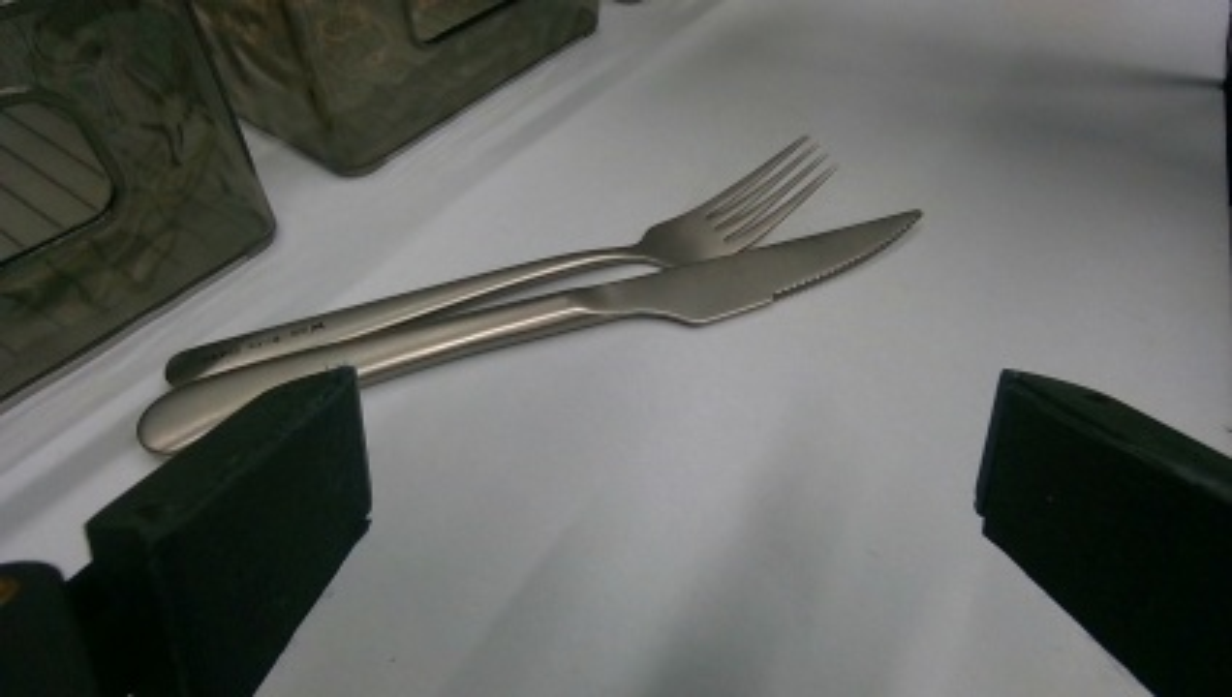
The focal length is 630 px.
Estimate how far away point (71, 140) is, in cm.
13.1
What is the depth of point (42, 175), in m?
0.13
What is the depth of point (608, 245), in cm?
19.7
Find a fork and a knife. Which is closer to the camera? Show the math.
Fork: at (713, 230), depth ~ 20.4 cm
Knife: at (698, 294), depth ~ 18.3 cm
Depths: 18.3 < 20.4
Closer: knife
